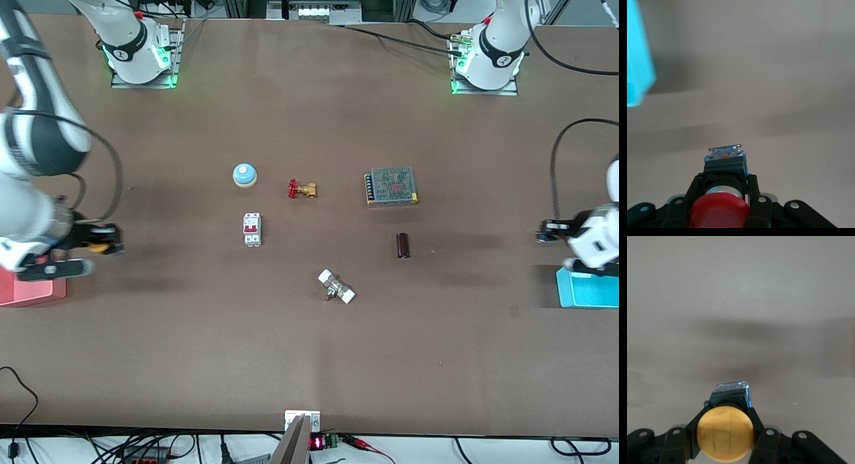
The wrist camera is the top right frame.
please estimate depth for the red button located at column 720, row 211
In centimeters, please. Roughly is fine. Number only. 11
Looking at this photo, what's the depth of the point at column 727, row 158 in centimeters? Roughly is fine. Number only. 16
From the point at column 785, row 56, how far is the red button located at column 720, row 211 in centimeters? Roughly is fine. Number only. 20
